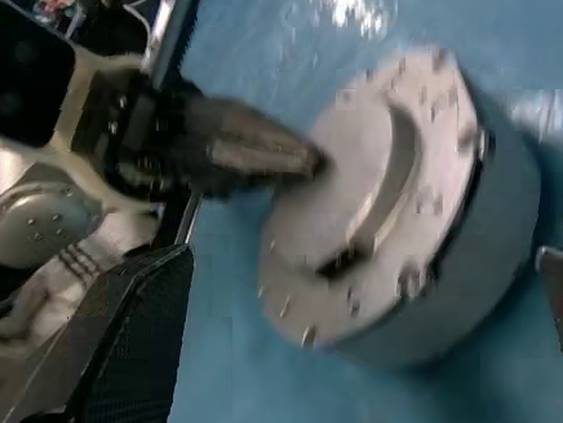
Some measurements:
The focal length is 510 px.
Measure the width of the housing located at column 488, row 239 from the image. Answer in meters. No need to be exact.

Close to 0.06 meters.

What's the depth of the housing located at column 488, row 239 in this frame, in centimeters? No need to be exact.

Looks like 12 centimeters.

